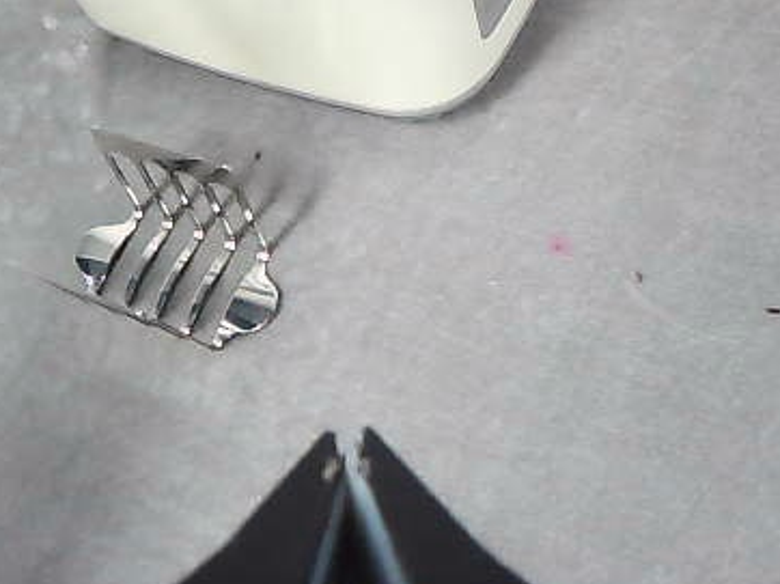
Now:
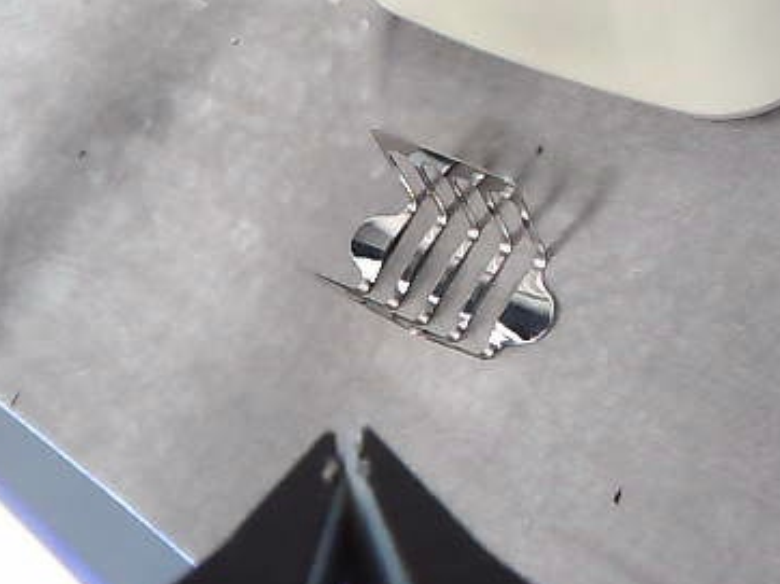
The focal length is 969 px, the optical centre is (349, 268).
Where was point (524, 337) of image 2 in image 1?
[250, 327]
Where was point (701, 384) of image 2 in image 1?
[411, 350]
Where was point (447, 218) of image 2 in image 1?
[172, 223]
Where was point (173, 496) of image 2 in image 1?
out of view
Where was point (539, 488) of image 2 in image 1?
[271, 464]
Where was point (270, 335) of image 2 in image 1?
out of view
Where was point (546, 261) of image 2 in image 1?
[269, 254]
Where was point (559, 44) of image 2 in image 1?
[267, 47]
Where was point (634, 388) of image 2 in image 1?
[353, 361]
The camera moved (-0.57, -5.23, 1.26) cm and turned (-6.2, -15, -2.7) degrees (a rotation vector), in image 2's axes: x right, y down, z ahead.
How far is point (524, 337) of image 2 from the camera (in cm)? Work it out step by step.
Match in image 1: (250, 327)
Lens distortion: small
Corrected for the turn = (250, 327) rotated by (6.2, 15, 2.7) degrees = (505, 223)
Shift in y = 223 - 337 = -114 px
Pixels from centre = 223 - 268 = -45 px
Depth = (focal length × move down - pixels from centre × move ahead) / shift = (969 × (-5.23) - (-45) × 1.26) / (-114) = (-5067.87 - (-56.7)) / (-114) = -5011.17 / (-114) = 44.0 cm
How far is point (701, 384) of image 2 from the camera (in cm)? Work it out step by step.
Match in image 1: (411, 350)
Lens distortion: small
Corrected for the turn = (411, 350) rotated by (6.2, 15, 2.7) degrees = (674, 255)
Shift in y = 255 - 384 = -129 px
Pixels from centre = 255 - 268 = -13 px
Depth = (focal length × move down - pixels from centre × move ahead) / shift = (969 × (-5.23) - (-13) × 1.26) / (-129) = (-5067.87 - (-16.38)) / (-129) = -5051.49 / (-129) = 39.2 cm
